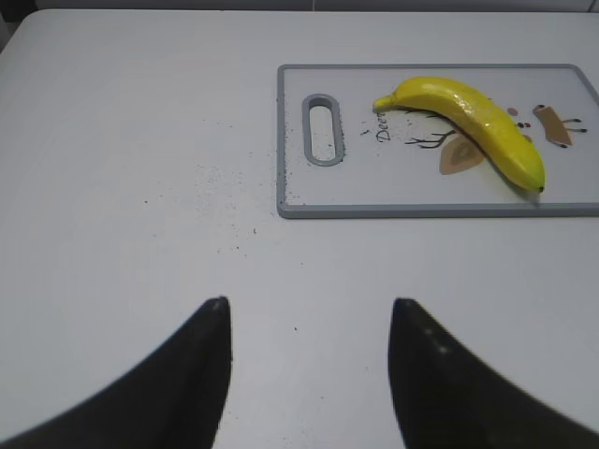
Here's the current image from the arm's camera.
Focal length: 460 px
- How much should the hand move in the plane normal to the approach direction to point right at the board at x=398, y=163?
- right by 9.2 cm, down by 4.3 cm
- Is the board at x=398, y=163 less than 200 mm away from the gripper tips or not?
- no
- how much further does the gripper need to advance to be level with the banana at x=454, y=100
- about 38.2 cm
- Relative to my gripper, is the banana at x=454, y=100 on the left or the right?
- right
